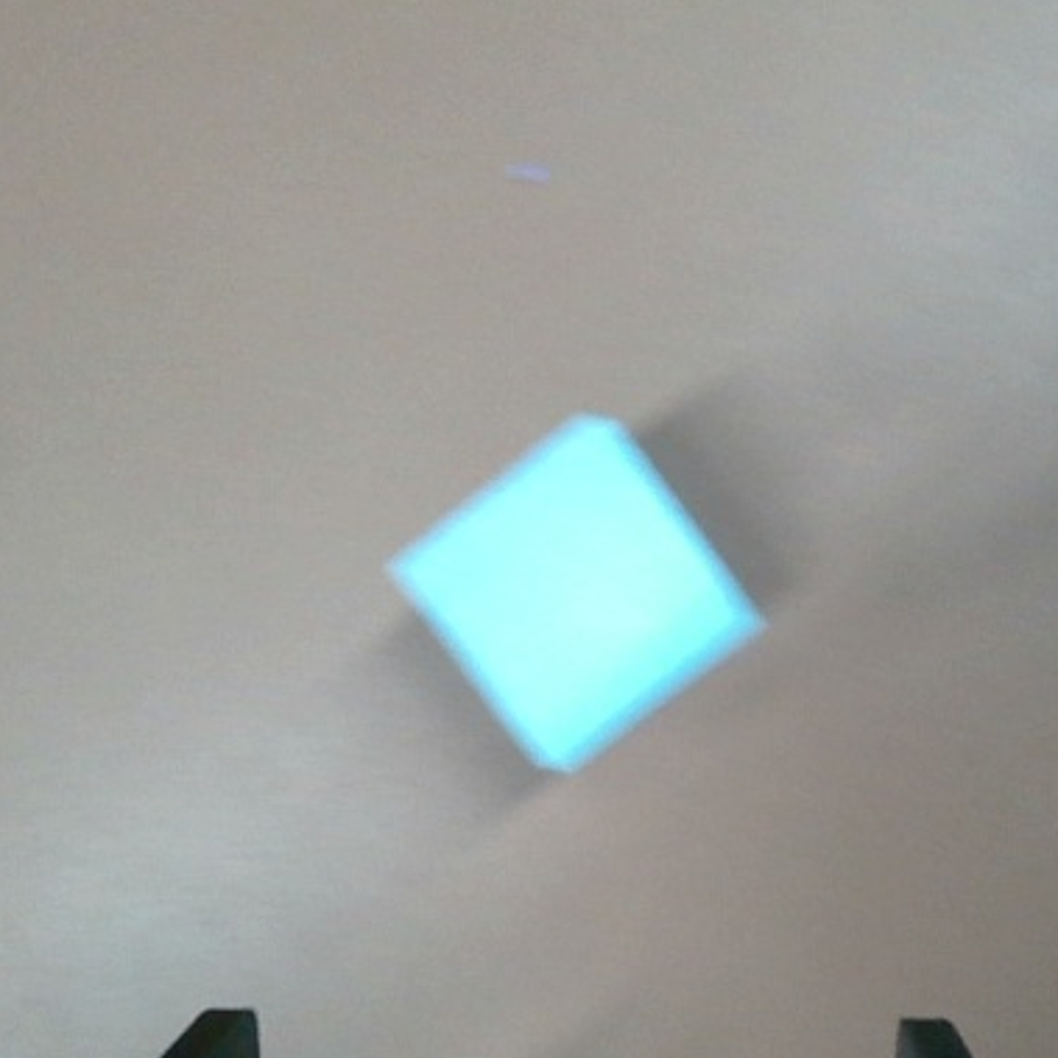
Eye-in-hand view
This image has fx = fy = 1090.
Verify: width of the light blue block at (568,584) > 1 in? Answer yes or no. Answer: Yes
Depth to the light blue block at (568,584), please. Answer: Estimated at 255 mm.
